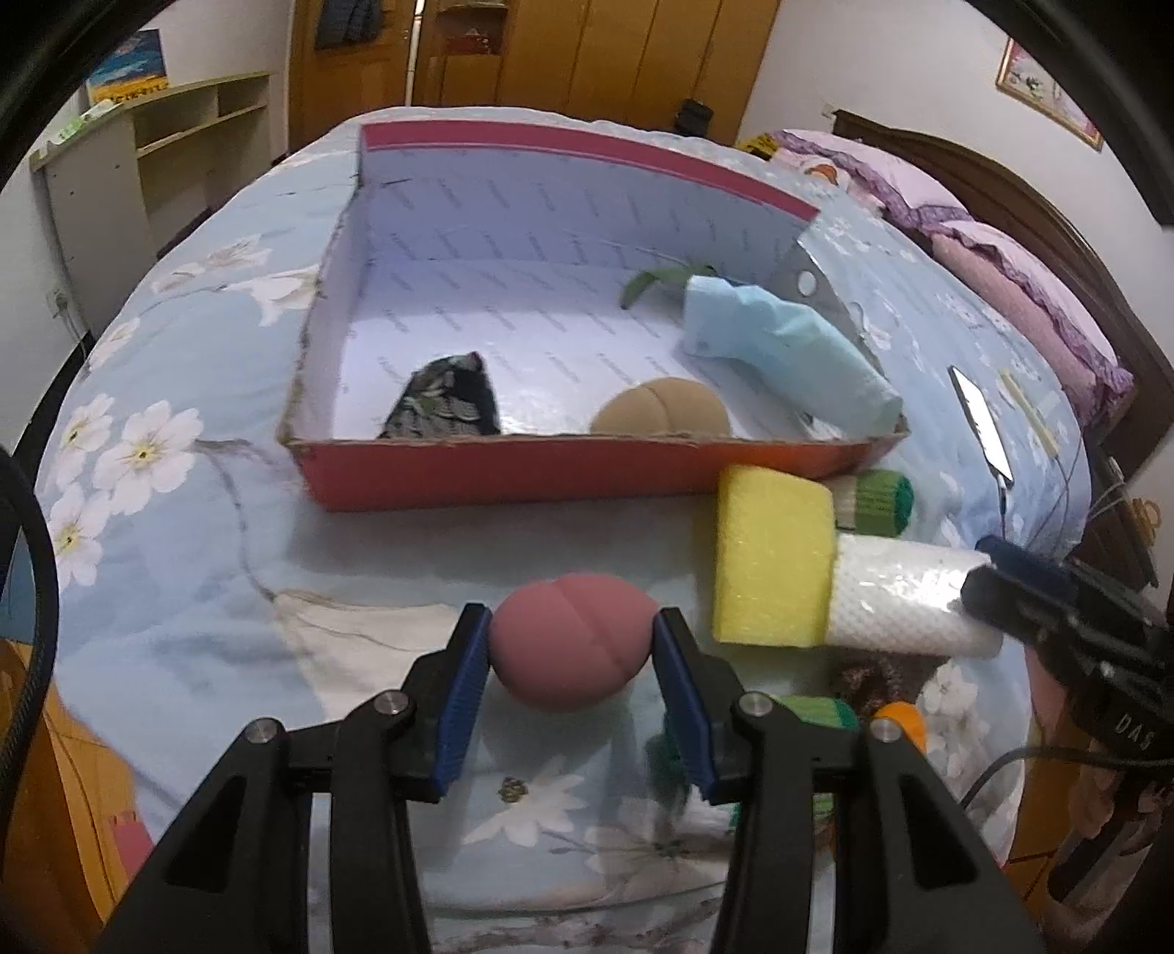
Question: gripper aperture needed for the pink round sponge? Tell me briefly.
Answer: 4.1 cm

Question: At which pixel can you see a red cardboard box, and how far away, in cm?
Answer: [514, 474], 14.9 cm

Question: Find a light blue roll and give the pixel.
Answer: [786, 353]

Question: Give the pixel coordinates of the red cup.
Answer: I can't see the red cup here.

